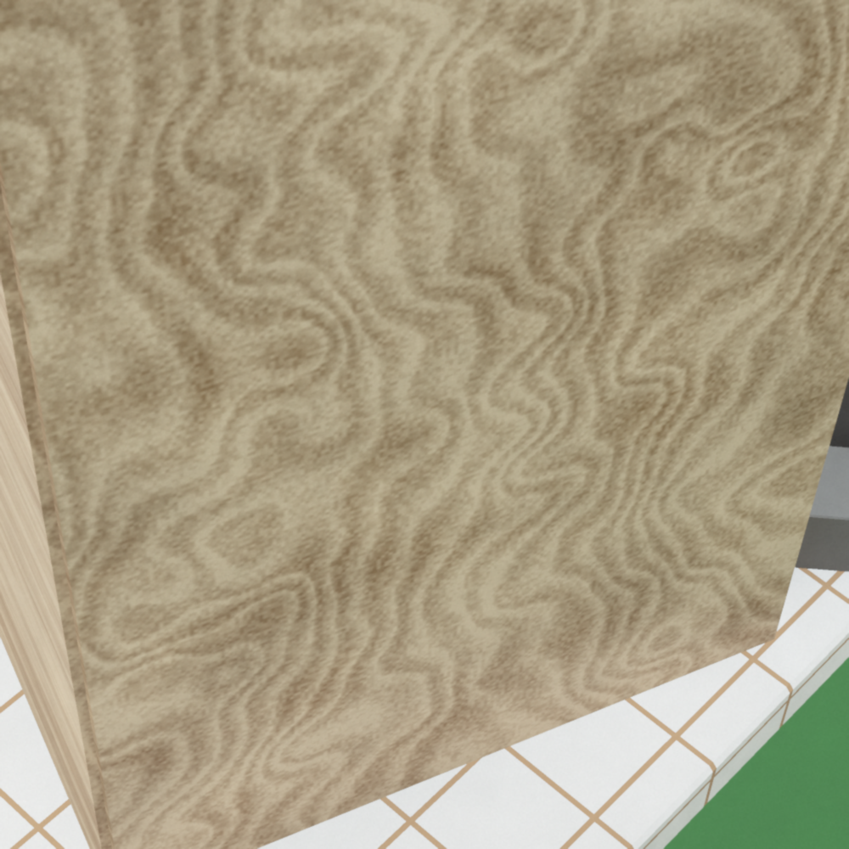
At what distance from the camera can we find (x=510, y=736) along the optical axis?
31.54 inches

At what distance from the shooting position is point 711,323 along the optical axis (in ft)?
2.16

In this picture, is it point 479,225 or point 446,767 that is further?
point 446,767

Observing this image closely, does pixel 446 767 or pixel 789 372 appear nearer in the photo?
pixel 789 372

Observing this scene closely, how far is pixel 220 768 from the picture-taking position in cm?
72.5

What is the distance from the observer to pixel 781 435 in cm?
72.6

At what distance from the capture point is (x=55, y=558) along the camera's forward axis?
60.6 centimetres

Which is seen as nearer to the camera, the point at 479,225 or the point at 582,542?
the point at 479,225

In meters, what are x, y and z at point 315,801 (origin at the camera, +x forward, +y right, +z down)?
(0.771, -0.038, 0.131)

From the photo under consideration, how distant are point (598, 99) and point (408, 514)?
15.8 cm

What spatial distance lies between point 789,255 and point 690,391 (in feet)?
0.18

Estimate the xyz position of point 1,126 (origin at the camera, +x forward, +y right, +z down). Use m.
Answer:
(0.477, -0.091, -0.064)

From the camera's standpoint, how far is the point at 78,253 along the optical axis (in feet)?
1.69

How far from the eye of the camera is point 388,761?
773mm

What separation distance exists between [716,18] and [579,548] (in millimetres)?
220

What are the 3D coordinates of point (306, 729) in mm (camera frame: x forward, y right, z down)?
(731, -39, 100)

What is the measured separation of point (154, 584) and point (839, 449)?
1.071ft

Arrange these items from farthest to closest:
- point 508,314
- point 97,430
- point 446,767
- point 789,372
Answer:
point 446,767 → point 789,372 → point 508,314 → point 97,430

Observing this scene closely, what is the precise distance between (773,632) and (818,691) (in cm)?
104.8

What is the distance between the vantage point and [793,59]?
22.89 inches

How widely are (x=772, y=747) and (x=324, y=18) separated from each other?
140.5 cm

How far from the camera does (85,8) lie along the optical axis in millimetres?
463

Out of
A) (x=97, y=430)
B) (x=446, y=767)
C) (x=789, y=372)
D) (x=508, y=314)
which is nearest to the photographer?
(x=97, y=430)
